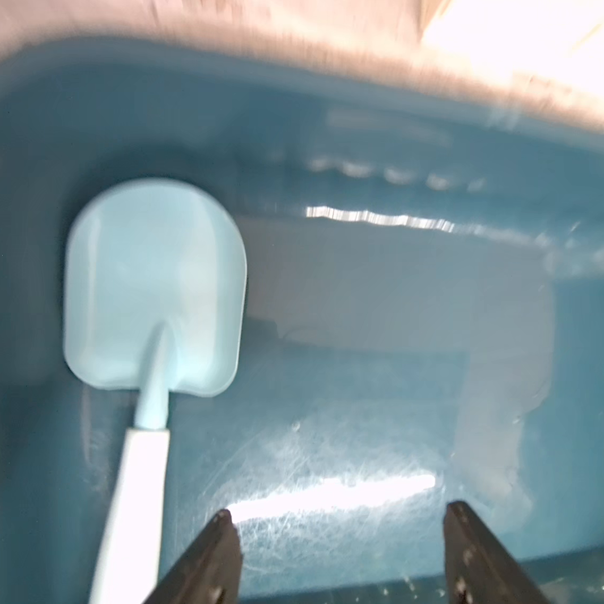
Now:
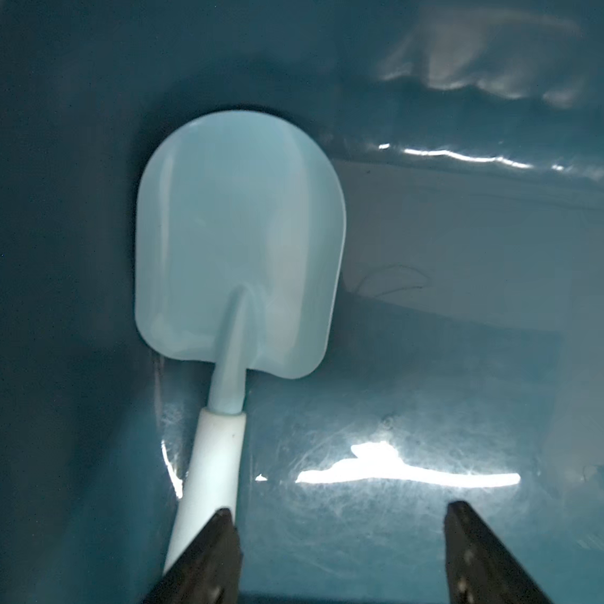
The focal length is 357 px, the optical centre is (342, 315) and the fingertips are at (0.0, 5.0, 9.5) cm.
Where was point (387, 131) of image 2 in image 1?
[279, 196]
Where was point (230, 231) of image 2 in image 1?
[151, 276]
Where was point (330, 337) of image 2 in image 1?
[241, 357]
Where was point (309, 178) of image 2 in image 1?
[215, 230]
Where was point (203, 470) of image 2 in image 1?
[130, 483]
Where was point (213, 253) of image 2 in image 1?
[136, 294]
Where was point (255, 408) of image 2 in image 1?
[178, 426]
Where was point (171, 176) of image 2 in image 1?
[98, 231]
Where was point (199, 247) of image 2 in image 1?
[123, 289]
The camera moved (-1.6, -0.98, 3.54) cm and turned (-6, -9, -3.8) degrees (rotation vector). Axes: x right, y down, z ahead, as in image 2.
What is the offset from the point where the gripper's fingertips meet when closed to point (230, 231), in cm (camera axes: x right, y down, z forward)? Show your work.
In image 1: (151, 276)
Lens distortion: small, but non-square pixels can throw off triangulation
Depth: about 12.6 cm
Right of the camera: about -4.0 cm
Down from the camera: about -2.8 cm
Offset = (right, down, depth) - fingertips = (-4.0, -2.8, 12.6) - (0.0, 5.0, 9.5) = (-4.0, -7.8, 3.1) cm
Between the fingers? no
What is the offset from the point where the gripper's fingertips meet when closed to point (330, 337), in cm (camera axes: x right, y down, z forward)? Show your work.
In image 1: (241, 357)
Lens distortion: small
Corrected for the turn = (241, 357) rotated by (6, 9, 3.8) degrees = (299, 314)
Parallax in x = 299 - 330 = -31 px
Pixels from centre = 299 - 342 = -43 px
Depth = (focal length * move right - pixels from centre * move ahead) / parallax = (357 * (-1.6) - (-43) * 3.54) / (-31) = (-571.2 - (-152.22)) / (-31) = -418.98 / (-31) = 13.5 cm
Right of the camera = (x - centre x) * depth / focal length = (330 - 342) * 13.5 / 357 = -0.5 cm
Down from the camera = (y - centre y) * depth / focal length = (337 - 315) * 13.5 / 357 = 0.8 cm
Offset = (right, down, depth) - fingertips = (-0.5, 0.8, 13.5) - (0.0, 5.0, 9.5) = (-0.5, -4.2, 4.0) cm
Between the fingers? no
